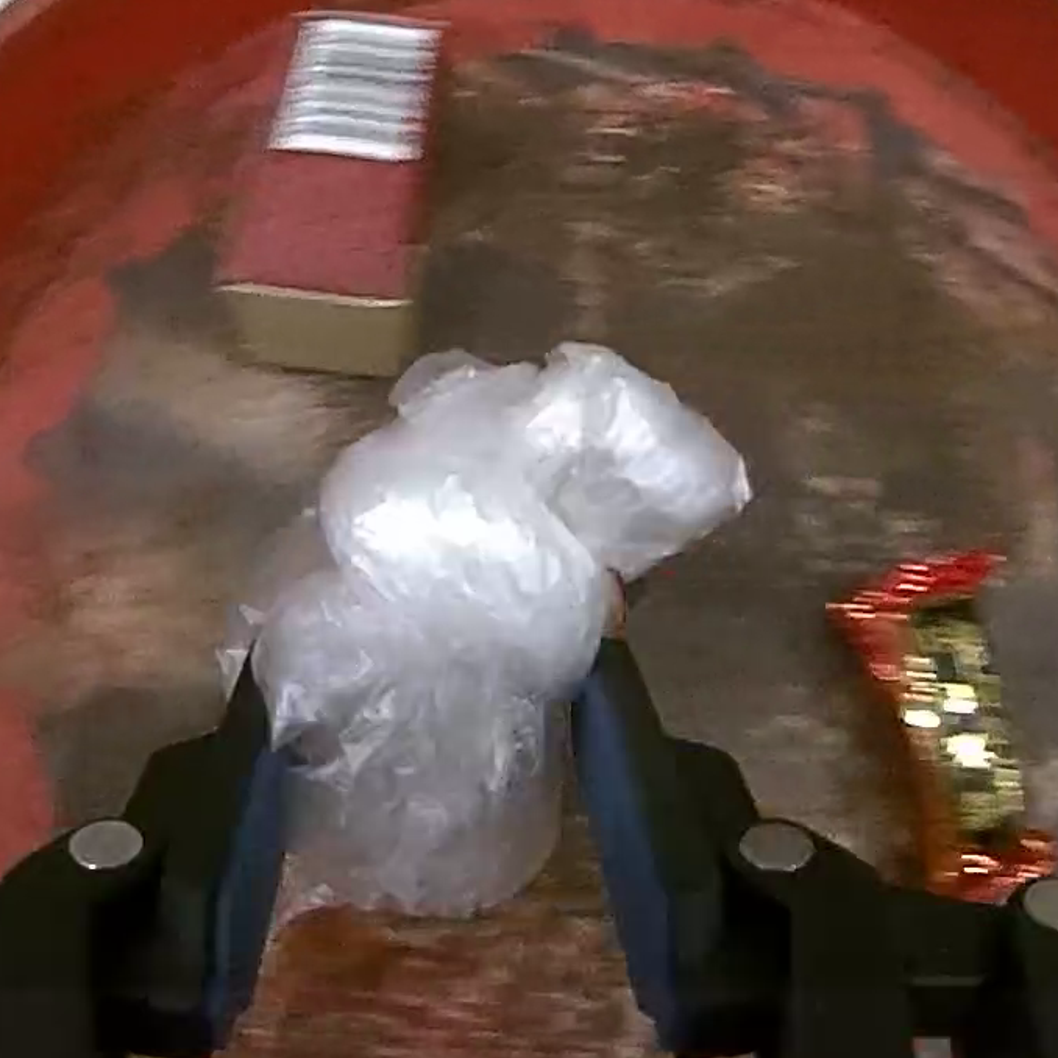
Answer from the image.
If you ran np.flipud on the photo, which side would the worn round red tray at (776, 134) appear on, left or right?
Right.
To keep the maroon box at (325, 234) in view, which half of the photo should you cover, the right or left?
Right.
